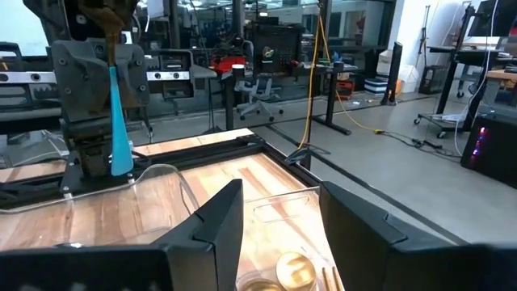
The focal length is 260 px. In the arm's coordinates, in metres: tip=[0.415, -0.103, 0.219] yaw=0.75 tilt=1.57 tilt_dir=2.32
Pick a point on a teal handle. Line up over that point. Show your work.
Teal handle: at (119, 121)
Going straight down, the gripper lands: below the picture
Error right in the picture ≈ -0.136 m
Error up in the picture ≈ 0.125 m
Picture right, in the arm's axes = (cos(yaw), sin(yaw)) = (cos(0.75), sin(0.75)) = (0.732, 0.682)
Picture up, in the arm's axes = (-sin(yaw), cos(yaw)) = (-0.682, 0.732)
Move = error right × picture right + error up × picture up = -0.136 × (0.732, 0.682) + 0.125 × (-0.682, 0.732) = (-0.185, -0.001) m
Goal = tip + move = (0.415, -0.103) + (-0.185, -0.001) = (0.230, -0.104) m
Length of the move = √((-0.185)² + (-0.001)²) = 0.185 m
Already lined up (within 0.02 m)? 0.185 ≥ 0.02, so no
